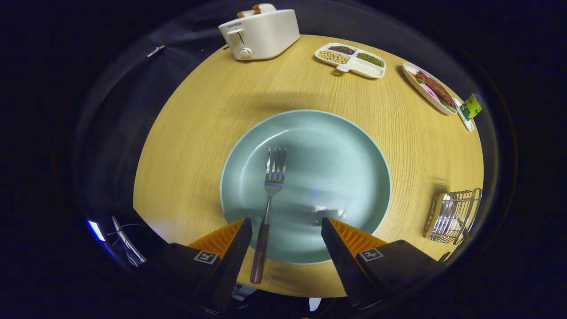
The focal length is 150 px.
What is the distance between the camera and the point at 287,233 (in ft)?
0.531

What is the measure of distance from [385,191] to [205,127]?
0.305m

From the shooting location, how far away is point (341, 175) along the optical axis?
0.172 meters

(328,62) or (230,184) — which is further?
(328,62)

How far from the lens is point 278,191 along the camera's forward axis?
174 mm

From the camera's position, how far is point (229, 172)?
168 mm

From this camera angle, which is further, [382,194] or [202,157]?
[202,157]

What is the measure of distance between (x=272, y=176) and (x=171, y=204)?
0.212 m

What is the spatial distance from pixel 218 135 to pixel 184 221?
18.5 centimetres

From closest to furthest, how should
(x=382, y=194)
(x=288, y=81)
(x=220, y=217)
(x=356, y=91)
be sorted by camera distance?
(x=382, y=194) < (x=220, y=217) < (x=356, y=91) < (x=288, y=81)

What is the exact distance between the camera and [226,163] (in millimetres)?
165

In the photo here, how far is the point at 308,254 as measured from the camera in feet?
0.470

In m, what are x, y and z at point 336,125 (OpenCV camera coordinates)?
(0.065, -0.061, 0.177)

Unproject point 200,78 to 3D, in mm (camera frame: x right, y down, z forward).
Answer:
(-252, -289, 287)

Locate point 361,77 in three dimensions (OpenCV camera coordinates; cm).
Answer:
(15.3, -20.8, 21.7)

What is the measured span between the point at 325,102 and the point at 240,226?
0.231 meters

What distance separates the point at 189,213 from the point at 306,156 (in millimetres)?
215

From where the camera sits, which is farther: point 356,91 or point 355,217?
point 356,91

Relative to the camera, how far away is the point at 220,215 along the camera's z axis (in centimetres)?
18.3

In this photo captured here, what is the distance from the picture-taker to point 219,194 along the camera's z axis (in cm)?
19.2

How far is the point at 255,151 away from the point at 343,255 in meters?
0.164

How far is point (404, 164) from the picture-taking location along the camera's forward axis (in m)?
0.166

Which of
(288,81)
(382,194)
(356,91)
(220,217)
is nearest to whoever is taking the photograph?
(382,194)
